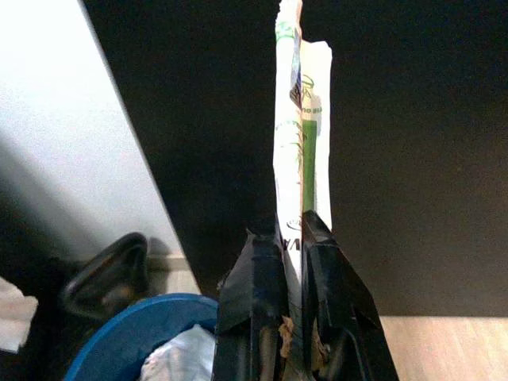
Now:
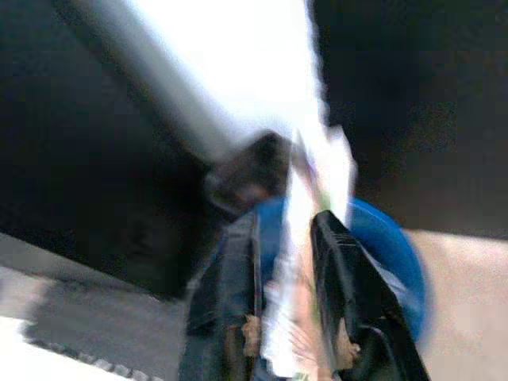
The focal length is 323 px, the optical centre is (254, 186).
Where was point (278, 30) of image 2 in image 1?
[134, 154]
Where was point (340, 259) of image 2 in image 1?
on the gripper
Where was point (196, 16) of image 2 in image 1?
[58, 138]
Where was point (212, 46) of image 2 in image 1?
[74, 162]
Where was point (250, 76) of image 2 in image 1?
[113, 187]
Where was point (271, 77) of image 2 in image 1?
[133, 188]
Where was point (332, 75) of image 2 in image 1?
[171, 198]
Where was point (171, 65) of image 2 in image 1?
[32, 175]
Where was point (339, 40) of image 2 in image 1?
[171, 175]
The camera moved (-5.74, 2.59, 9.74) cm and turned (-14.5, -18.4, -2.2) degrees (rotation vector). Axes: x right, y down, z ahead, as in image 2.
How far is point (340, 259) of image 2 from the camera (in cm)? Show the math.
Match in image 1: it moves with the camera, so can't triangulate
Estimated depth ~ 7.6 cm
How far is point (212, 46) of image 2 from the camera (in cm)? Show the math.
Match in image 1: (74, 162)
Lens distortion: small
Without the rotation = (74, 162) rotated by (14.5, 18.4, 2.2) degrees = (190, 79)
Disparity in y = 79 - 46 = 33 px
Pixels from centre = 79 - 186 = -107 px
Depth = (focal length * move down - pixels from centre * move ahead) / disparity = (323 * 2.59 - (-107) * 9.74) / 33 = (836.57 - (-1042.18)) / 33 = 1878.75 / 33 = 56.9 cm
